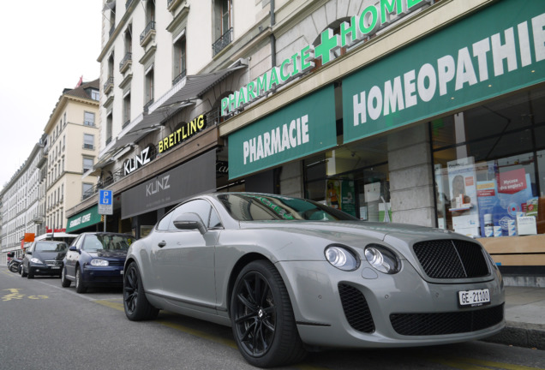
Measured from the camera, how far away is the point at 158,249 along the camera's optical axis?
5.06 meters

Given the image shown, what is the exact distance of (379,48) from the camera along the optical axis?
757 cm

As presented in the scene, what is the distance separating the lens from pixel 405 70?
7102 mm

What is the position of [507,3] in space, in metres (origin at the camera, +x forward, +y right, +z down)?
(5.84, 3.03, -2.33)

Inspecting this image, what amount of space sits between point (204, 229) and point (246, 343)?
120 centimetres

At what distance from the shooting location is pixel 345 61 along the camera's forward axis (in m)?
8.26

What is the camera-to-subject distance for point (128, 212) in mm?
19859

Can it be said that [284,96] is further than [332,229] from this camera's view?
Yes

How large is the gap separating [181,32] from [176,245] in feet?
52.8

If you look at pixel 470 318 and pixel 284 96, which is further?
pixel 284 96

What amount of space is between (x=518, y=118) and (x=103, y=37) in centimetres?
3061

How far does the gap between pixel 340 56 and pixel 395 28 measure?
50.8 inches

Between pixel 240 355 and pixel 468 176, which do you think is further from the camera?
pixel 468 176

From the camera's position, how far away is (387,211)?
9555mm

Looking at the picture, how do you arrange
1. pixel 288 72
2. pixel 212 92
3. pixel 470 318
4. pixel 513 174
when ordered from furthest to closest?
pixel 212 92 > pixel 288 72 > pixel 513 174 > pixel 470 318

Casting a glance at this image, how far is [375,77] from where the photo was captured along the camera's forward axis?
25.1 ft

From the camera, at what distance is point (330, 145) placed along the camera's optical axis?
8.55 meters

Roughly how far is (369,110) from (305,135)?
6.01 feet

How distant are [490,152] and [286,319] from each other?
245 inches

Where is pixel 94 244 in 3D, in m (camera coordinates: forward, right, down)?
(10.54, -4.13, 1.38)

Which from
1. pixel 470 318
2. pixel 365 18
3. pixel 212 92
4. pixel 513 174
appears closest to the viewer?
pixel 470 318

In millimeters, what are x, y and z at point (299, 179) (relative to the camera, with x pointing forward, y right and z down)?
(11789, 701, -145)

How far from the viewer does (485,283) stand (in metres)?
3.15
